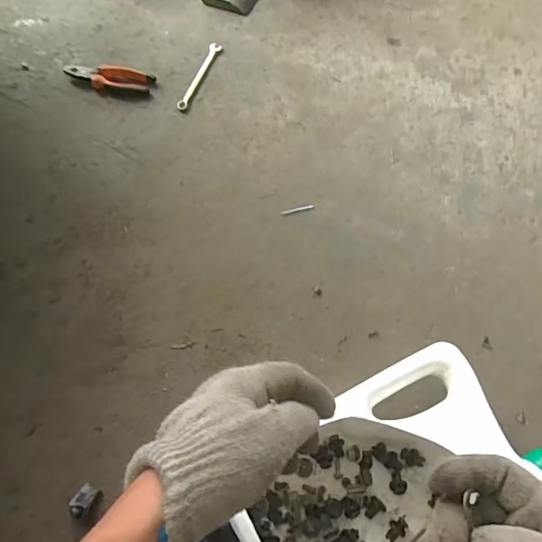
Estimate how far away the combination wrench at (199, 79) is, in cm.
82.4
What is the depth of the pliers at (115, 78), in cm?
82.7
